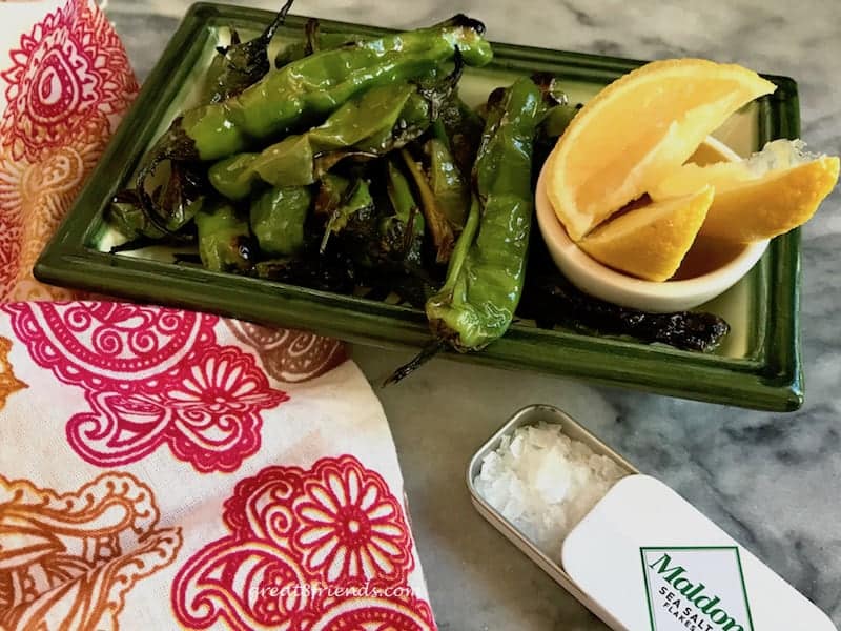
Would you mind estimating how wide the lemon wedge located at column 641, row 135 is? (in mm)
It's about 33 mm across.
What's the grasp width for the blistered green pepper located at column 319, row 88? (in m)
0.020 m, roughly.
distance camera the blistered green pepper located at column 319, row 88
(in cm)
Somewhere near 45.8 cm.
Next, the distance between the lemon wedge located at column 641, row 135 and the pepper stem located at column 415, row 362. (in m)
Somewhere around 0.098 m.
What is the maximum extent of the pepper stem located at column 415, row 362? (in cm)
About 2.3 cm.
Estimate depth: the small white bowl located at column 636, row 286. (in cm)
42.2 cm from the camera.
